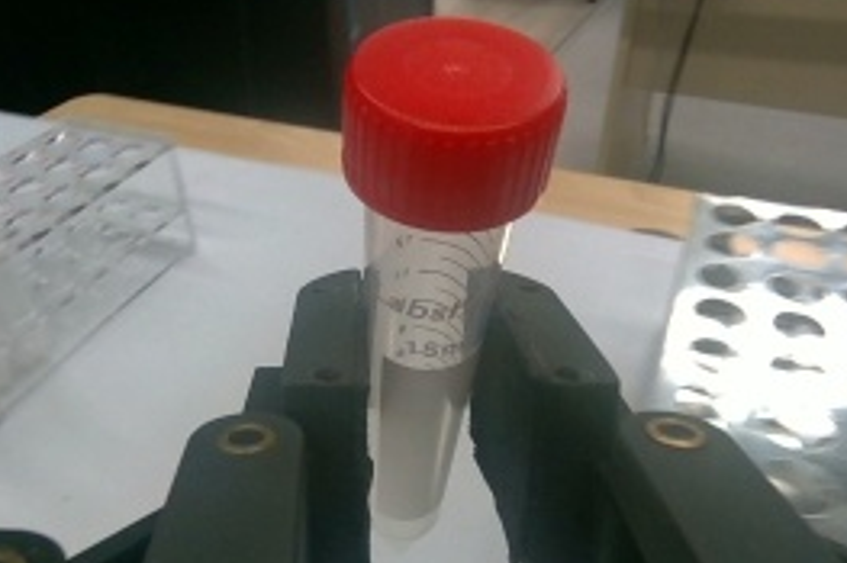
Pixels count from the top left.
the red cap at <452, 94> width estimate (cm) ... 2.0
